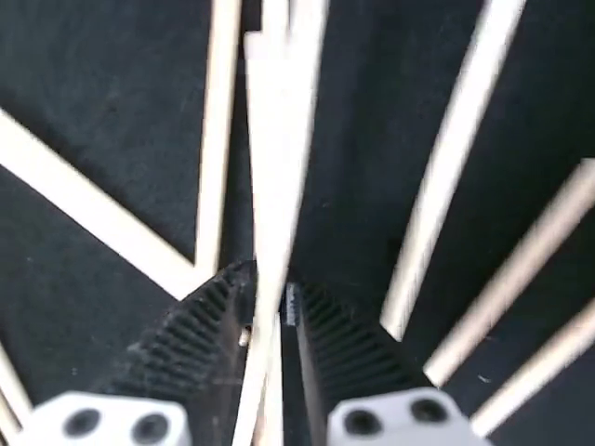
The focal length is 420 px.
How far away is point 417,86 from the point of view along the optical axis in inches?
4.31

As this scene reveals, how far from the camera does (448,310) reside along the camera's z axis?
135mm

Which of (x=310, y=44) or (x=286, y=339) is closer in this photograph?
(x=310, y=44)

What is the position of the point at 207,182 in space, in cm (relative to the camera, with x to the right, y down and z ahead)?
(-2.4, -1.0, 12.0)

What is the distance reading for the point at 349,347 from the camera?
9.5 cm

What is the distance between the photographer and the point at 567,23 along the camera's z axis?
0.339 ft

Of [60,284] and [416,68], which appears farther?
[60,284]

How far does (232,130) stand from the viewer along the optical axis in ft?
0.376

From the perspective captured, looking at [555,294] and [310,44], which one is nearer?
[310,44]

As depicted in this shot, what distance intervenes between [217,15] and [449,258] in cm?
9.4

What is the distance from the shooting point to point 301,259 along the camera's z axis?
0.129 m

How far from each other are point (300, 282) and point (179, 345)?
0.127 feet

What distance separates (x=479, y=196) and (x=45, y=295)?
13.8 centimetres

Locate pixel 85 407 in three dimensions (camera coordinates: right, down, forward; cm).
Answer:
(-3.7, 3.4, 7.5)

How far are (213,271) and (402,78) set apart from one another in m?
0.077

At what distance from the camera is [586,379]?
0.143 metres

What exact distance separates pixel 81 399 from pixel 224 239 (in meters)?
0.060

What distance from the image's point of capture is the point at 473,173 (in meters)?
0.118

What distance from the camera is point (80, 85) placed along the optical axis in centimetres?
11.2

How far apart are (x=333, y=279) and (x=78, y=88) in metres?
0.090

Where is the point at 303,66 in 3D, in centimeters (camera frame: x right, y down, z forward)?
(0.3, -3.8, 10.8)
